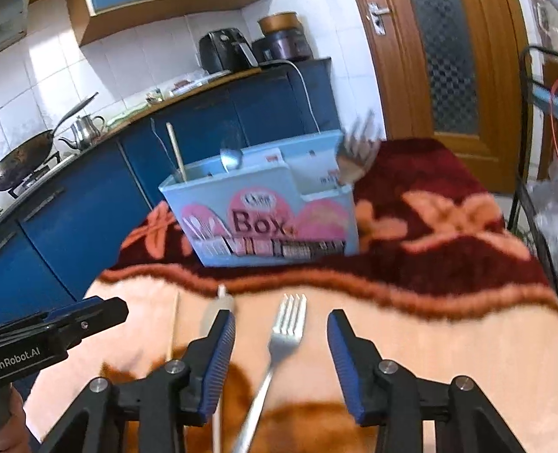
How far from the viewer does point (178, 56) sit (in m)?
1.179

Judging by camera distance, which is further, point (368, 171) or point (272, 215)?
point (368, 171)

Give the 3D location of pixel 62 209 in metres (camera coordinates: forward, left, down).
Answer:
(0.563, 0.601, -0.061)

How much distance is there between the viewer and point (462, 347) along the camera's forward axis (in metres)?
0.141

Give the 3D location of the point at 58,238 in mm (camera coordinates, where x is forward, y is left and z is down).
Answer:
(565, 620, 19)

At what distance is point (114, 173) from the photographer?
675 mm

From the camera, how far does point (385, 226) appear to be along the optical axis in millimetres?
286

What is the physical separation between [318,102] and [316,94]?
48 mm

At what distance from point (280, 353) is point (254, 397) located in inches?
1.55

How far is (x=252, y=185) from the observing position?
0.748ft

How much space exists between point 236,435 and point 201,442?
28 mm

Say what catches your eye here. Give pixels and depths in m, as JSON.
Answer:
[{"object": "silver metal fork", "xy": [274, 365], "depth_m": 0.178}, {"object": "plush blanket", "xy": [431, 338], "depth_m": 0.156}]

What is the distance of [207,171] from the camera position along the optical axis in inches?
11.89

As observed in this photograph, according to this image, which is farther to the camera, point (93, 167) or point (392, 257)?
point (93, 167)

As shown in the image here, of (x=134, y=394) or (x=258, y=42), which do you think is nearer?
(x=134, y=394)

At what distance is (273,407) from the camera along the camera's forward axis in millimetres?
150

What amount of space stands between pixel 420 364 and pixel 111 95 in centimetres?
142.0

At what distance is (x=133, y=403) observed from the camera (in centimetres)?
5.7
